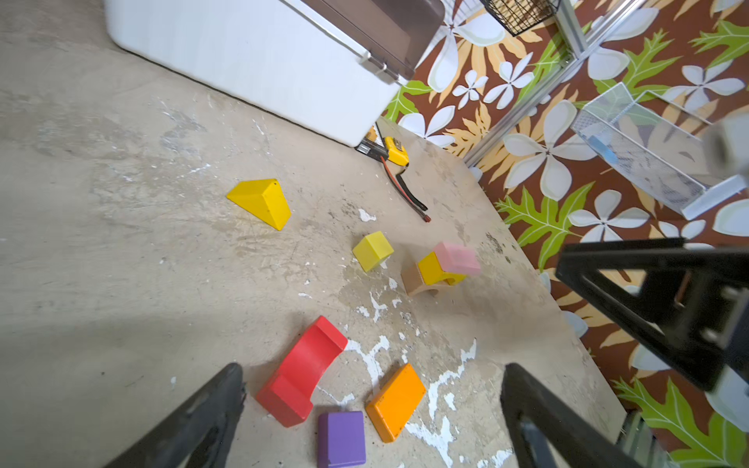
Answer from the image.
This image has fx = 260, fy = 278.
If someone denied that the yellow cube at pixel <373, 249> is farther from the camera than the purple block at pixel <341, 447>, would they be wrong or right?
wrong
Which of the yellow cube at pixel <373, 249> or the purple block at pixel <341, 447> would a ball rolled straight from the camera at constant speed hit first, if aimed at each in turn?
the purple block
